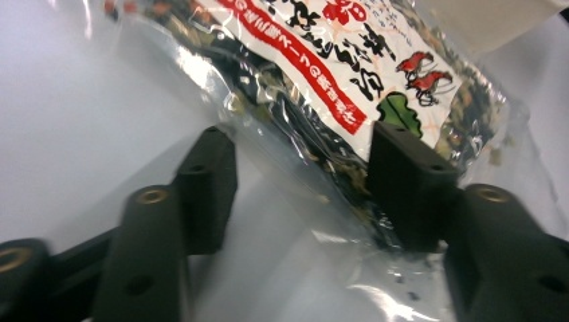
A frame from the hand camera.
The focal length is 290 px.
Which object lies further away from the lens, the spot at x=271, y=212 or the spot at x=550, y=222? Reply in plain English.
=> My answer is the spot at x=550, y=222.
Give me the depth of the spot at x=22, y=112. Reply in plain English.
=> The camera is 8.4 cm from the spot at x=22, y=112.
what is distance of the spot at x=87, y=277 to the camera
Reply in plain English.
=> Maybe 6.0 cm.
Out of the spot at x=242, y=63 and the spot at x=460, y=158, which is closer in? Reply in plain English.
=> The spot at x=242, y=63, I think.
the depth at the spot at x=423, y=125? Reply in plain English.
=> About 12.8 cm from the camera.
